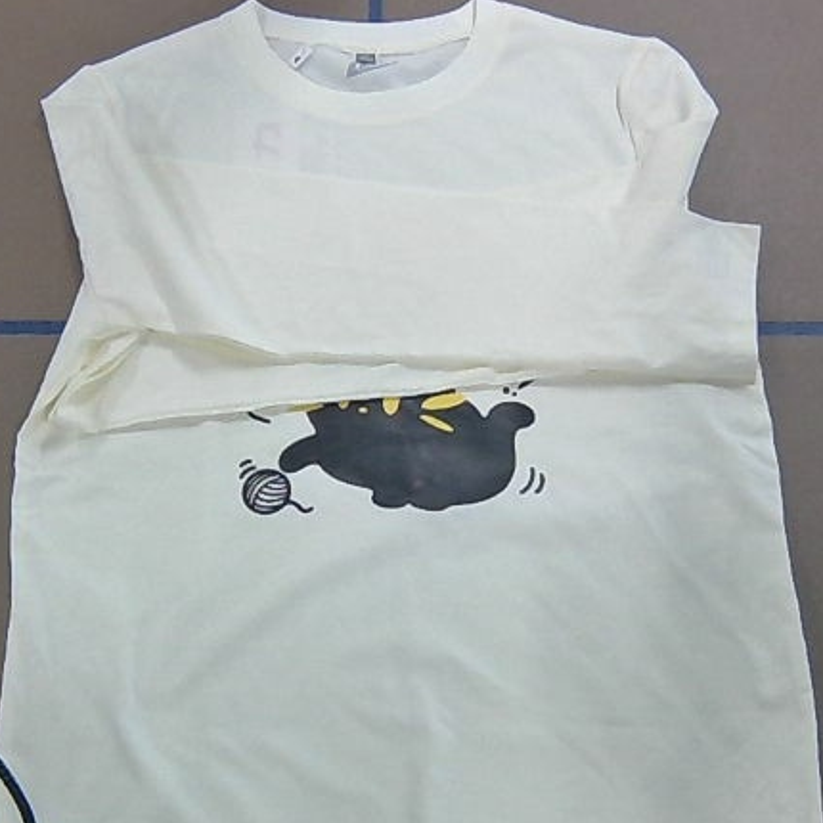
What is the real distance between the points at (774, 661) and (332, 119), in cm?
48.2
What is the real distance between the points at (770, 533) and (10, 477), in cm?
48.5
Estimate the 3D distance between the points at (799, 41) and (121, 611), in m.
0.640
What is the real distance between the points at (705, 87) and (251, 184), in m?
0.335
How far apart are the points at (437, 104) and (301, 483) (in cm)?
30.6
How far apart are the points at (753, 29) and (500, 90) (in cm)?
19.6
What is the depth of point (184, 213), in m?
0.923
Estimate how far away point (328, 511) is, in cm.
85.3
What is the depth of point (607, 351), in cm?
87.5
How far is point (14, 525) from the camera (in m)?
0.849
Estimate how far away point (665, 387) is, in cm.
88.4
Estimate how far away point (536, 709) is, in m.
0.809
